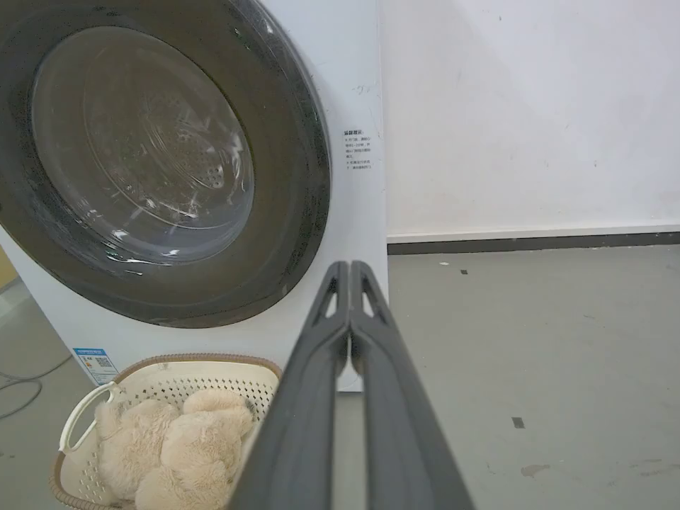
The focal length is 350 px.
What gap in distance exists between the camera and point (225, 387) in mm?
604

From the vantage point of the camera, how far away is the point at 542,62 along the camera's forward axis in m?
0.773

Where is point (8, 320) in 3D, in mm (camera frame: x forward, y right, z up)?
(1013, -1007, -199)

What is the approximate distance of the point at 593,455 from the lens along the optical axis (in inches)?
20.71

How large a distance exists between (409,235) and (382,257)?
22.66 inches

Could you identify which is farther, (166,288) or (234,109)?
(166,288)

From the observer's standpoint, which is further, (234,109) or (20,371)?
(20,371)

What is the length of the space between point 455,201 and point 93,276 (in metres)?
0.847

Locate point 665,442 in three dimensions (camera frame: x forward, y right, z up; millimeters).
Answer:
(523, 521, -301)

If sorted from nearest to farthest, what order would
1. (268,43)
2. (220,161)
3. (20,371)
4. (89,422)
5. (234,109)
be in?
(268,43), (234,109), (220,161), (89,422), (20,371)

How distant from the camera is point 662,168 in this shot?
86.8cm

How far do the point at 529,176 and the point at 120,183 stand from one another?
3.044ft

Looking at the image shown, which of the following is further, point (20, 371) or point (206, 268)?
point (20, 371)

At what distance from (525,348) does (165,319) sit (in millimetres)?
694

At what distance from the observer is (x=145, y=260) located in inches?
20.61

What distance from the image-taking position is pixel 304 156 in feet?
1.231

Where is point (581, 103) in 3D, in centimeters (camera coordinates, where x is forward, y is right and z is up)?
(80.8, 58.1, 36.6)

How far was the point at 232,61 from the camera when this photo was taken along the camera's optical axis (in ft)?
1.135

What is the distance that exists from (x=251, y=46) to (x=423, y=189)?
2.301ft

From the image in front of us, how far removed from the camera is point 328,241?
47.2 cm

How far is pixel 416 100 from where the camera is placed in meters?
0.841

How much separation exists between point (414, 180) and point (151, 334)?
721 millimetres

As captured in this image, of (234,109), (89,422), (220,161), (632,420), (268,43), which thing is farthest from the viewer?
(89,422)
